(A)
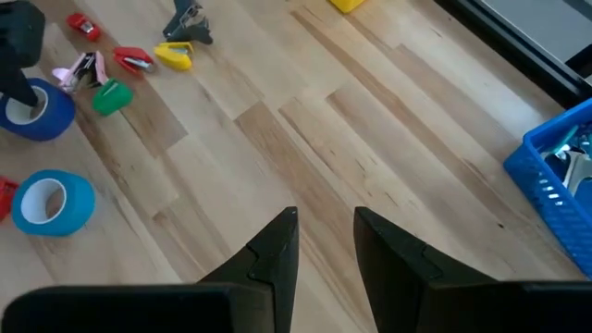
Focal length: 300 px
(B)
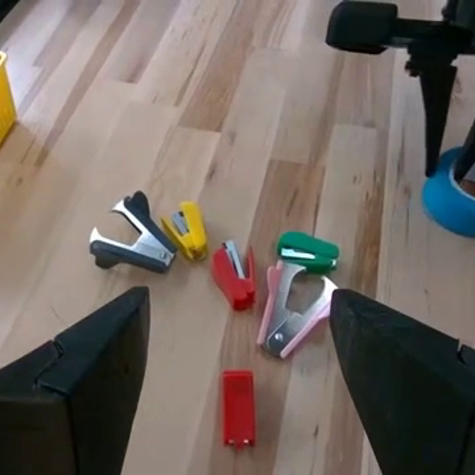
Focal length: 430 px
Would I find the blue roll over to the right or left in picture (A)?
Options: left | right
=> left
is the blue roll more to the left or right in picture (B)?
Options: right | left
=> right
